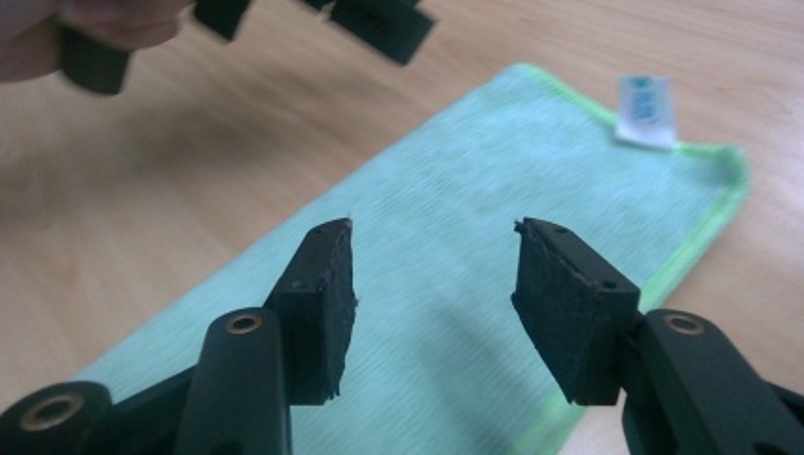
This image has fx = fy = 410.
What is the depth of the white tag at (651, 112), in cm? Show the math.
Physical size ≈ 2.6 cm
Edges: (619, 112), (672, 112)
Size in the image = 672 − 619 = 53 px
Distance = focal length × physical size ÷ size in the image = 410 × 2.6 ÷ 53 = 20.1 cm
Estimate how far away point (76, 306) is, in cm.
16.4
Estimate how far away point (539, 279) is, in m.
0.088
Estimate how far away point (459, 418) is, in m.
0.126
